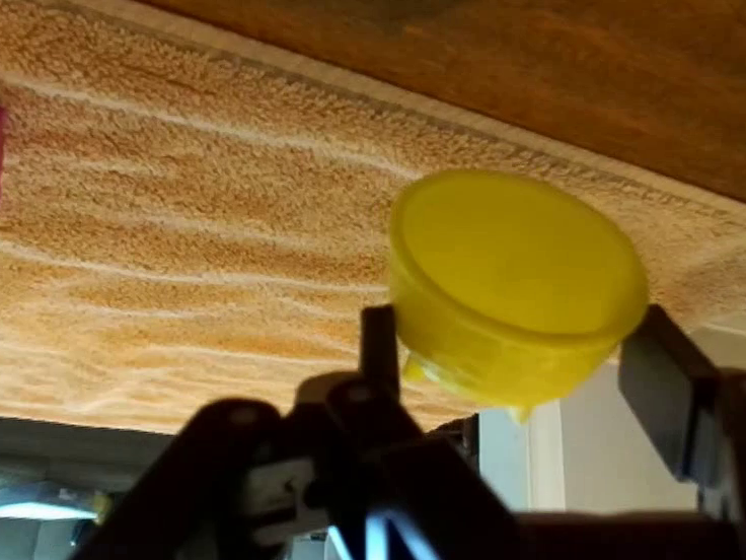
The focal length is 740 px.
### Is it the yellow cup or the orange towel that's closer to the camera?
In the depth comparison of the yellow cup and the orange towel, the closer one is the yellow cup.

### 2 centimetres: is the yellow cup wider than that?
Yes

